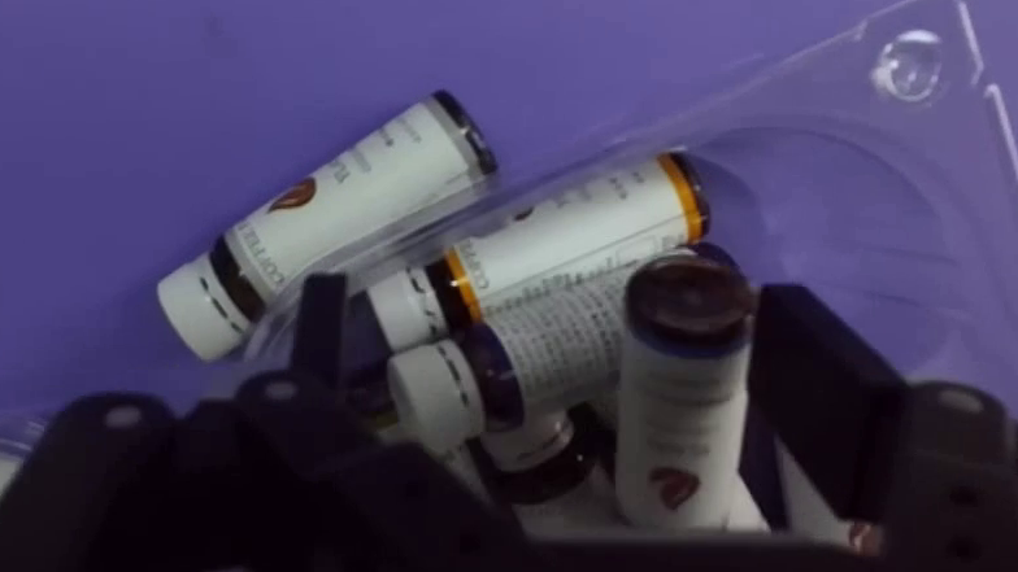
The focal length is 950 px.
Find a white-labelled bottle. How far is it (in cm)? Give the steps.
Location: (420, 164)
Endpoints: (175, 329), (477, 128)
Size in the image = sqrt((477 - 175)^2 + (329 - 128)^2) = 363 px
True size ≈ 7.8 cm
Distance = focal length * true size / size in the image = 950 * 7.8 / 363 = 20.4 cm
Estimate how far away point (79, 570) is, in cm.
8.8
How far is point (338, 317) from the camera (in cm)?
14.3
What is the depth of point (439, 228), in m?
0.213
